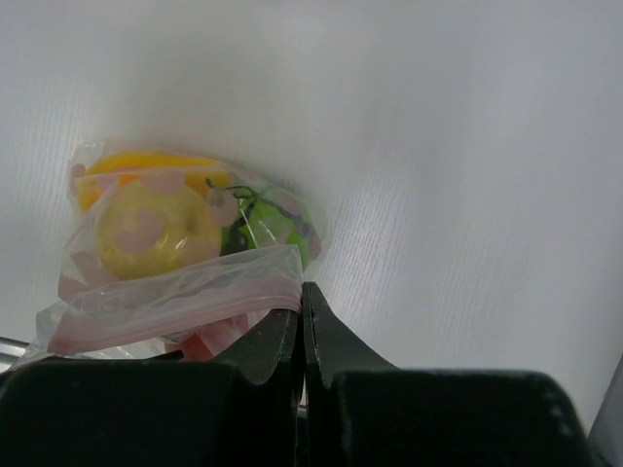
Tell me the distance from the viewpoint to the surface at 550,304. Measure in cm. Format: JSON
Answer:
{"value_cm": 37.0}
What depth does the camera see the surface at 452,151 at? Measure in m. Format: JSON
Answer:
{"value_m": 0.339}
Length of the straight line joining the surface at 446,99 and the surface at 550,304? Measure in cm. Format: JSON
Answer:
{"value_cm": 22.2}
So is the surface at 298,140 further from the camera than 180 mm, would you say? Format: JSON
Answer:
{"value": true}
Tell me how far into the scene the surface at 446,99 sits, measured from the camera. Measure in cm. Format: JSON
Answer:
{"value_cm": 33.1}
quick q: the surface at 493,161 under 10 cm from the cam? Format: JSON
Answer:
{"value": false}
